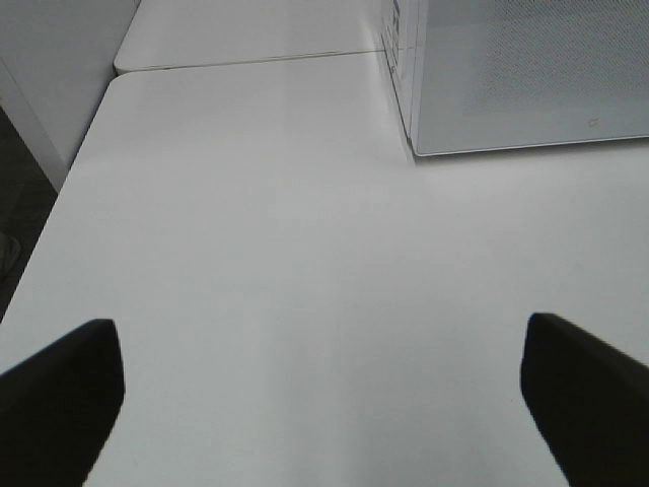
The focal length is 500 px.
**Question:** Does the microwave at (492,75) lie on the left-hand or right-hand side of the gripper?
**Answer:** right

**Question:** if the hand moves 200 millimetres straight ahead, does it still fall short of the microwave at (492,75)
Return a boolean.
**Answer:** true

